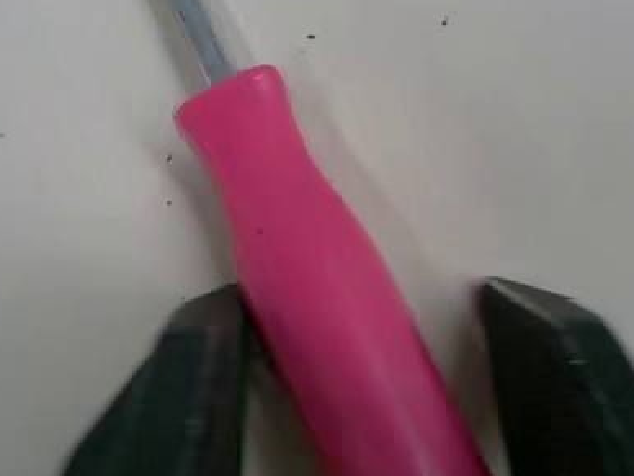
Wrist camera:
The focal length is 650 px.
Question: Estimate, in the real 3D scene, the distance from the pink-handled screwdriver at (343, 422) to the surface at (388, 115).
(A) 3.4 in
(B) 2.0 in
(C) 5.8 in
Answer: (B) 2.0 in

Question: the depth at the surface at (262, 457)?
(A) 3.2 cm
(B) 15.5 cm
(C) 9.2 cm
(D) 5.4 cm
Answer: (C) 9.2 cm

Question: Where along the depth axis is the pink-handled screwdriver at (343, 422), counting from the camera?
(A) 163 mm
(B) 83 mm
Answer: (B) 83 mm

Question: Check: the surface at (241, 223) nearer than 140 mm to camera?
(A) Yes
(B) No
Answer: (A) Yes

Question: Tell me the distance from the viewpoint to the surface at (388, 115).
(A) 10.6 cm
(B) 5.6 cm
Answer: (A) 10.6 cm

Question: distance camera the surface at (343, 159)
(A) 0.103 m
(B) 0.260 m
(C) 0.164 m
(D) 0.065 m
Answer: (A) 0.103 m

